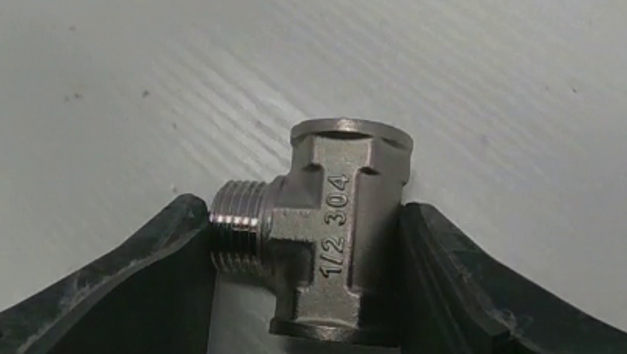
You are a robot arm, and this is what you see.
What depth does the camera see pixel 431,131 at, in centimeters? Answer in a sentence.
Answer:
Pixel 431,131 sits 15.7 cm from the camera.
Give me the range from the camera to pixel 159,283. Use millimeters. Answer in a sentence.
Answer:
Pixel 159,283 appears at a camera distance of 100 mm.
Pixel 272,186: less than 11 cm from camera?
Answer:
No
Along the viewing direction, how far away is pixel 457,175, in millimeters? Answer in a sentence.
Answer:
From where the picture was taken, pixel 457,175 is about 154 mm away.
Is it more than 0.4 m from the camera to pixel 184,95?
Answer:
No
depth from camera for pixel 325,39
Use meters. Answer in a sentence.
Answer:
In camera coordinates, pixel 325,39 has a depth of 0.166 m.
